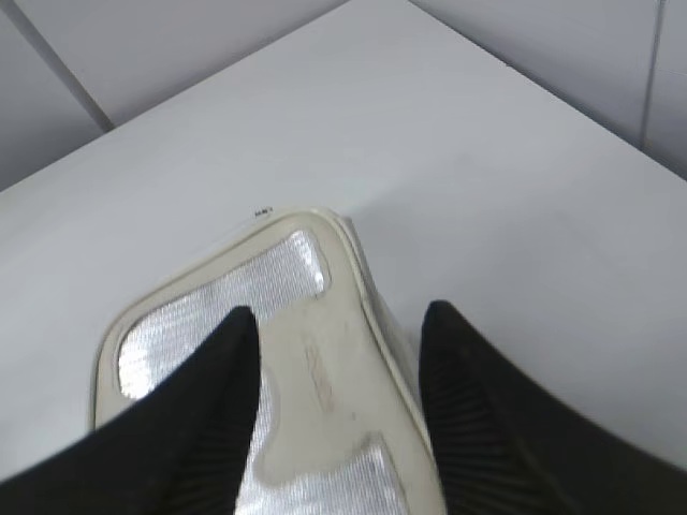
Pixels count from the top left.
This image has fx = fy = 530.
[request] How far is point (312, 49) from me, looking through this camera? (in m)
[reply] It's about 0.584 m away.
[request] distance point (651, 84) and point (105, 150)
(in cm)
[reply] roughly 53.3 cm
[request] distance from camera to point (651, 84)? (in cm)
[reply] 38.6 cm, roughly.
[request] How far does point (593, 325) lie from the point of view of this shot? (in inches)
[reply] It's roughly 11.5 in from the lens.
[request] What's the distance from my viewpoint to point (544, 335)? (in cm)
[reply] About 29.9 cm from the camera.
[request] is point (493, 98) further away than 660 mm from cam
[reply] Nope
